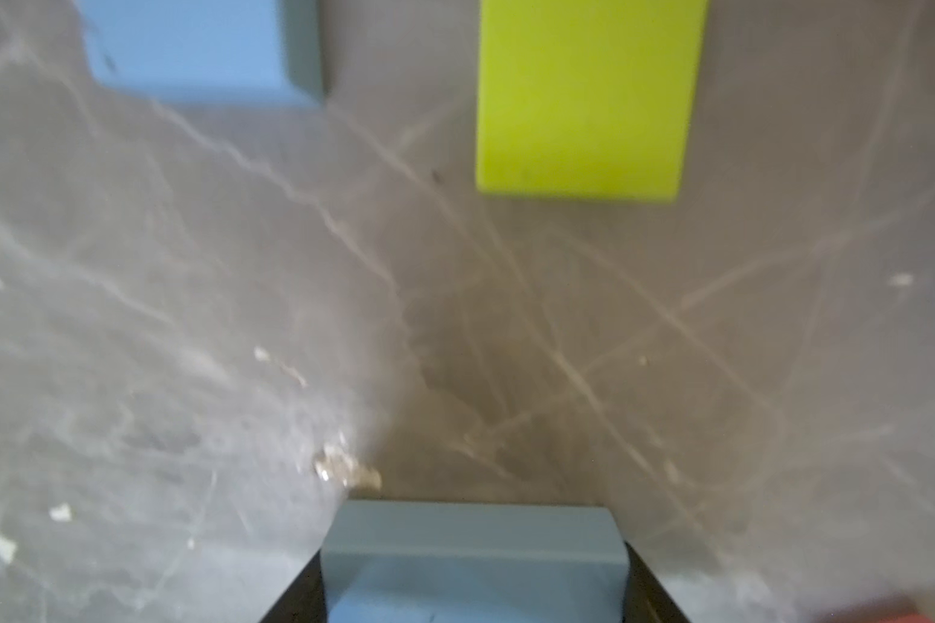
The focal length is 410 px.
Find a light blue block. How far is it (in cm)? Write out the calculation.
Location: (455, 586)
Edges: (324, 582), (624, 591)
Size in the image = sqrt((624 - 324)^2 + (591 - 582)^2) = 300 px
True size ≈ 5.8 cm
Distance = focal length * true size / size in the image = 410 * 5.8 / 300 = 7.9 cm
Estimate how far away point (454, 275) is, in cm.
7.9
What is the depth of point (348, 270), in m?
0.080
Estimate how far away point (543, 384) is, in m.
0.085
